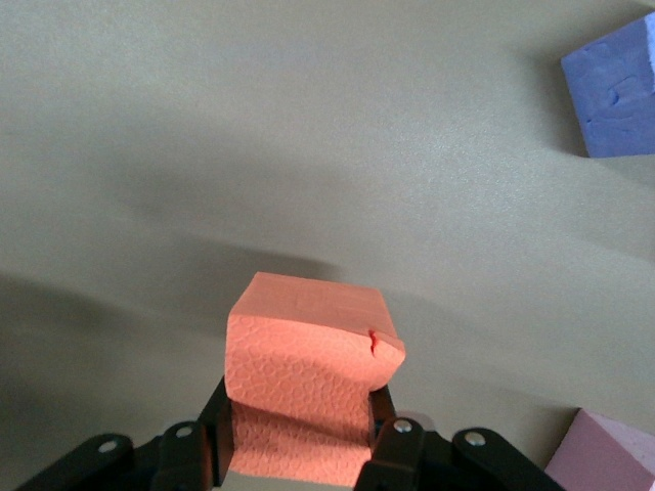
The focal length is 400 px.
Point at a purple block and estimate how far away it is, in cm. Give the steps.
Position in the image: (614, 97)
Edges: (607, 34), (607, 157)
Size in pixels = 157 - 34 = 123 px
Actual size ≈ 6.2 cm
Distance from the camera = focal length × actual size / size in pixels = 400 × 6.2 / 123 = 20.2 cm
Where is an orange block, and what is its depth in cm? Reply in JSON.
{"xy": [303, 368], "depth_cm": 13.0}
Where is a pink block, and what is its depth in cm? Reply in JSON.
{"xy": [609, 450], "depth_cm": 22.7}
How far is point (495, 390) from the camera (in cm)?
25.6
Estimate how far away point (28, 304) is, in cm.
25.3
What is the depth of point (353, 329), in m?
0.131
